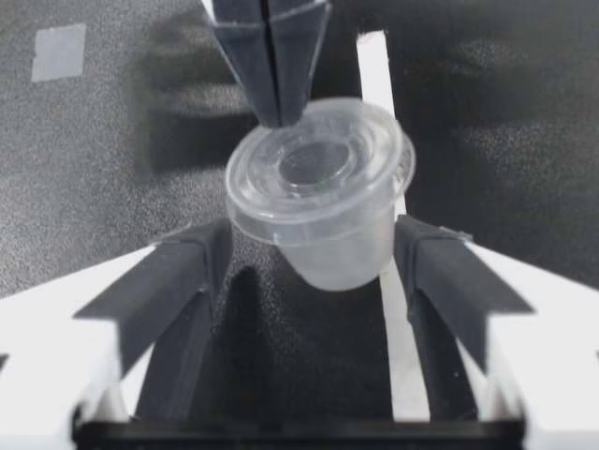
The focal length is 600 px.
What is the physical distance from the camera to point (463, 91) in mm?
178

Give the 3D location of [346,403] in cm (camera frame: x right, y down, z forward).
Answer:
(1.3, 4.4, 15.5)

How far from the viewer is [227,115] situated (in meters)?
0.187

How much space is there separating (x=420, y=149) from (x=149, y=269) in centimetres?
10.7

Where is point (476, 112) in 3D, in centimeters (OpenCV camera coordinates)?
(5.3, -3.6, 17.5)

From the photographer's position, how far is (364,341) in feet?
0.523

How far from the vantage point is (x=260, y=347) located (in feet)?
0.534

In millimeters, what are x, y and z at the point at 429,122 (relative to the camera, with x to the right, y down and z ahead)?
(39, -33, 177)

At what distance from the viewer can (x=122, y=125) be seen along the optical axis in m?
0.191

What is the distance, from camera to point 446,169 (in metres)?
0.171

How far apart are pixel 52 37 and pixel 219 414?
141 mm

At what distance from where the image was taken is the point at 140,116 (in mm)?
191

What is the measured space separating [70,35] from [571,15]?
0.164 m

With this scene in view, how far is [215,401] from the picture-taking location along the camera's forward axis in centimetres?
16.0

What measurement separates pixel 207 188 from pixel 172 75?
43 millimetres

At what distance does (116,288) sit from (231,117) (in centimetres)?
11.3

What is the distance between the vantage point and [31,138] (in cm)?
19.5

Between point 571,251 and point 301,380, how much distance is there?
0.262 feet
